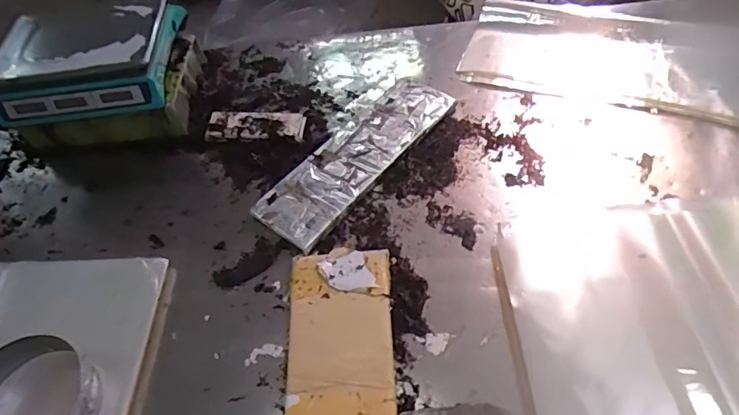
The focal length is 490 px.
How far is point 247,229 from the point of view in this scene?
2.866 ft

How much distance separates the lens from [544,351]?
2.231 feet

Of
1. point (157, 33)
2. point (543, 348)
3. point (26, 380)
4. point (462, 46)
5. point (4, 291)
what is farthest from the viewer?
point (462, 46)

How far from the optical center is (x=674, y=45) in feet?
3.415

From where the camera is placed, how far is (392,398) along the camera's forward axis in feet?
2.203

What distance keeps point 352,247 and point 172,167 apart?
0.446m

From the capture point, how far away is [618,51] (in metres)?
1.040

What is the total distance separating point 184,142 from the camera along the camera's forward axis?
99.6 cm

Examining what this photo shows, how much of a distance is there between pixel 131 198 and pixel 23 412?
40.4cm

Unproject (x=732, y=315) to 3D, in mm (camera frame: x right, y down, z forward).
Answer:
(503, 149, 681)

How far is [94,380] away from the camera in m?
0.699

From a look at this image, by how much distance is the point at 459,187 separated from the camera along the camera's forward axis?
0.892 meters

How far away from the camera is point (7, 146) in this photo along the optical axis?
3.939ft

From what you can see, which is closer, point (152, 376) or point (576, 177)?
point (152, 376)

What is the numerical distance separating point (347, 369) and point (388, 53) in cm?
75.5

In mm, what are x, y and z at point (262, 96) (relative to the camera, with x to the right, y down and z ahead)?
(-240, -248, 1102)

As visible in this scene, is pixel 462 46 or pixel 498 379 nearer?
pixel 498 379

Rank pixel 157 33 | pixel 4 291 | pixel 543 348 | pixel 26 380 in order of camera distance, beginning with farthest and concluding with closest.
pixel 157 33 > pixel 4 291 > pixel 26 380 > pixel 543 348

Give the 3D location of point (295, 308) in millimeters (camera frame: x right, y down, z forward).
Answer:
(-115, 157, 758)

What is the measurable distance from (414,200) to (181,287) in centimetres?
43.0

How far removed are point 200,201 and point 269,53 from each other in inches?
17.51

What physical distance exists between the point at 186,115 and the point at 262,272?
0.448 metres
